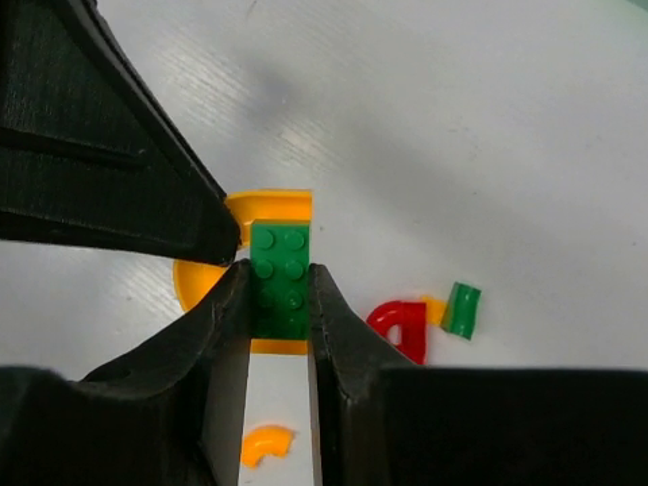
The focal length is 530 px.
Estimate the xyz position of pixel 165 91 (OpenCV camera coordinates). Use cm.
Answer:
(-11.1, -10.7, 36.1)

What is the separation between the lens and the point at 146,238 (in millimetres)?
144

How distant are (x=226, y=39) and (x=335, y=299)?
29.7cm

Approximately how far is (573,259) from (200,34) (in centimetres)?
29.6

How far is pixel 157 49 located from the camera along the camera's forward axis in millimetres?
361

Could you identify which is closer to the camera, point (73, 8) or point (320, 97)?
point (73, 8)

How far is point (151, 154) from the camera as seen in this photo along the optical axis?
0.14 meters

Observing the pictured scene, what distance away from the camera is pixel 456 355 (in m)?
0.36

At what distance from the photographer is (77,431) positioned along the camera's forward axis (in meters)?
0.03

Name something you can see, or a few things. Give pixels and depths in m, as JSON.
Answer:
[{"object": "orange lego", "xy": [277, 208], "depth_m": 0.152}, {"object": "green lego brick", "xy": [282, 269], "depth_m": 0.141}]

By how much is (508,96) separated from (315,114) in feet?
0.43

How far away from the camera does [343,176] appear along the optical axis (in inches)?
14.19

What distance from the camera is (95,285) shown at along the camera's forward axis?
0.37 m

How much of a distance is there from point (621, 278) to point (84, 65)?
0.35m

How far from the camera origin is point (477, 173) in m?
0.36

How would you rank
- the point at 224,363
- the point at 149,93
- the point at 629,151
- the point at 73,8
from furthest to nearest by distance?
the point at 629,151, the point at 149,93, the point at 73,8, the point at 224,363

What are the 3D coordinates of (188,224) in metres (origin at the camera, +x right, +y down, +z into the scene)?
(-0.038, -0.005, 0.146)
